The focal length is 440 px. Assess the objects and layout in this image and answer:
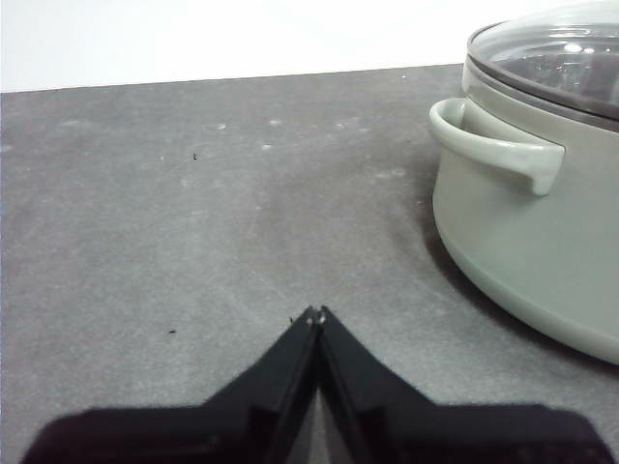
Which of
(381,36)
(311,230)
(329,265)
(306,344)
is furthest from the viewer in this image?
(381,36)

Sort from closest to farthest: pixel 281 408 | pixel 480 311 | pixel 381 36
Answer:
pixel 281 408, pixel 480 311, pixel 381 36

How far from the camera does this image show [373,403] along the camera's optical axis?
78mm

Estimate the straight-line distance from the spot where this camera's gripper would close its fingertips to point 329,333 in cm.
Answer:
2.2

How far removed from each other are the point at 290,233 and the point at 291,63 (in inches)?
17.39

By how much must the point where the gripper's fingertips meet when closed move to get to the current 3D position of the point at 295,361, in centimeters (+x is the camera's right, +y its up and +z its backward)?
(-0.4, -0.1, 3.8)

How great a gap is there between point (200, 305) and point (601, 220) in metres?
0.225

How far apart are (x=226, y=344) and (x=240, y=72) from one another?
0.544 metres

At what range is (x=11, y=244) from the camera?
1.111 ft

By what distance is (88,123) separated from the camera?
0.541 m

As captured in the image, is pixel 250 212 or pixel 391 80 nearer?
pixel 250 212

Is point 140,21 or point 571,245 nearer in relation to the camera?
point 571,245

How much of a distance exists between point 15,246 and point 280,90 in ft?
1.359

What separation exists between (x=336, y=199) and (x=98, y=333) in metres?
0.214

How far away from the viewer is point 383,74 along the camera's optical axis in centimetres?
69.1

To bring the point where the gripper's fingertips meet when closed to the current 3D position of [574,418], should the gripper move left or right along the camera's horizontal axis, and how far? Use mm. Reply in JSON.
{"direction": "right", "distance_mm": 33}

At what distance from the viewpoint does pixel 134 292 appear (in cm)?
29.4

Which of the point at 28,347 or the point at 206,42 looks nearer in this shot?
the point at 28,347

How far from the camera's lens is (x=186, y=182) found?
0.417 metres

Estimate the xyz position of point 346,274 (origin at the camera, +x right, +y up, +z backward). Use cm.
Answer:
(2.1, -2.9, -30.9)

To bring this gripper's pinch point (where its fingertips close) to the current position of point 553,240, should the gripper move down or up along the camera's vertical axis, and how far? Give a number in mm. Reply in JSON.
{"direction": "up", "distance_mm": 23}

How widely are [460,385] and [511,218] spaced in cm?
9.2

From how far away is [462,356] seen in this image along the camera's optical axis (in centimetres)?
25.1

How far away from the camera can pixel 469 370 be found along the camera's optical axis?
0.796 feet

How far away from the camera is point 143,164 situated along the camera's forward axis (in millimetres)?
449

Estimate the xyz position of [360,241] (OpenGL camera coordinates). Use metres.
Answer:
(0.034, -0.007, -0.340)

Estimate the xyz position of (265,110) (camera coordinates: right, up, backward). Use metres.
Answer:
(-0.067, 0.159, -0.574)
